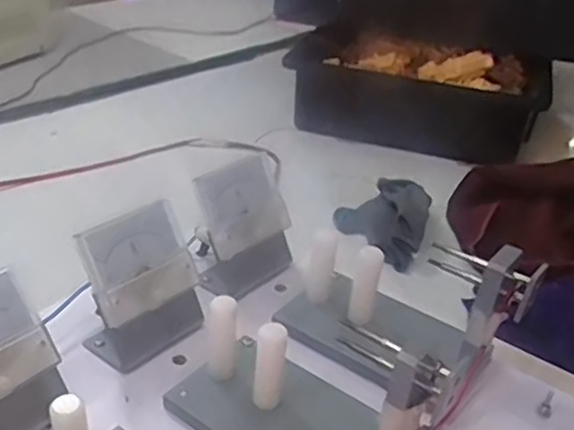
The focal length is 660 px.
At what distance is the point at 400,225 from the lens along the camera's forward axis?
1.985ft

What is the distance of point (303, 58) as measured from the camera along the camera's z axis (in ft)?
2.74

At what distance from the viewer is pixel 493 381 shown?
1.275 ft

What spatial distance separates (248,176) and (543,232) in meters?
0.36

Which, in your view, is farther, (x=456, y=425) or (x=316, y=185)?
(x=316, y=185)

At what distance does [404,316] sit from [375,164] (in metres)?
0.44

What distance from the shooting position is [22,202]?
2.065 ft

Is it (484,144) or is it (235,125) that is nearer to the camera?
(484,144)

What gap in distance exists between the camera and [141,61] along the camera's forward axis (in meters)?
1.14

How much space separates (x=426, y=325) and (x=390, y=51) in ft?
2.09

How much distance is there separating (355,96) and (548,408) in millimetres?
560

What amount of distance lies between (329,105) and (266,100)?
0.18 m

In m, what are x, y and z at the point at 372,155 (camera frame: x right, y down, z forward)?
(0.109, -0.076, 0.864)

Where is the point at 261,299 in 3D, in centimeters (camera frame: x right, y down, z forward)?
(-1.8, 5.9, 45.8)

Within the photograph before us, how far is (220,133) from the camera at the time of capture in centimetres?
107.4

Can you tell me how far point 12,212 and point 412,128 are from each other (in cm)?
49.5

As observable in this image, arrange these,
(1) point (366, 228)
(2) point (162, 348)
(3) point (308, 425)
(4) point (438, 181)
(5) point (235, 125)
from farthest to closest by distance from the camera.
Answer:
(5) point (235, 125) → (4) point (438, 181) → (1) point (366, 228) → (2) point (162, 348) → (3) point (308, 425)

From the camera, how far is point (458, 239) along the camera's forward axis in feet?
2.20

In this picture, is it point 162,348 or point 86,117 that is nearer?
point 162,348

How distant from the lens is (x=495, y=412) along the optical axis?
1.180ft

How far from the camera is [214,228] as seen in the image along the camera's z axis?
424 mm

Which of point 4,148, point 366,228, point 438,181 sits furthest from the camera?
point 438,181

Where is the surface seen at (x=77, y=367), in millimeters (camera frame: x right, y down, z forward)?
(-123, 89, 372)
